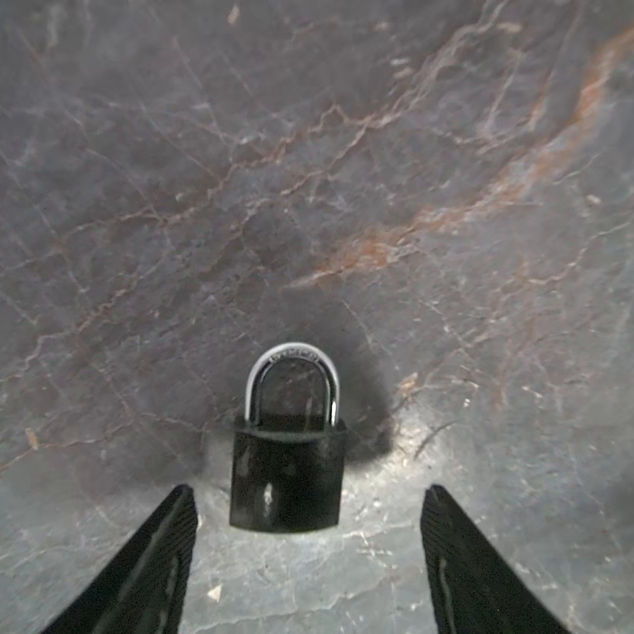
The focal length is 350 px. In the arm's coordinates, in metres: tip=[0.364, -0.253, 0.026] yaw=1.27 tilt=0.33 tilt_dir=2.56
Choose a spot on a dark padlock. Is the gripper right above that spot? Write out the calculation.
Dark padlock: at (285, 466)
Going straight down, the gripper lands at: (302, 500)
Gap right in the picture ≈ -0.005 m
Gap up in the picture ≈ 0.010 m
Picture right, in the arm's axes = (cos(yaw), sin(yaw)) = (cos(1.27), sin(1.27)) = (0.296, 0.955)
Picture up, in the arm's axes = (-sin(yaw), cos(yaw)) = (-0.955, 0.296)
Move = gap right * picture right + gap up * picture up = -0.005 * (0.296, 0.955) + 0.010 * (-0.955, 0.296) = (-0.011, -0.002) m
New position = tip + move = (0.364, -0.253) + (-0.011, -0.002) = (0.353, -0.255) m
Length of the move = sqrt((-0.011)^2 + (-0.002)^2) = 0.011 m
Lined up (within 0.02 m)? 0.011 < 0.02, so yes
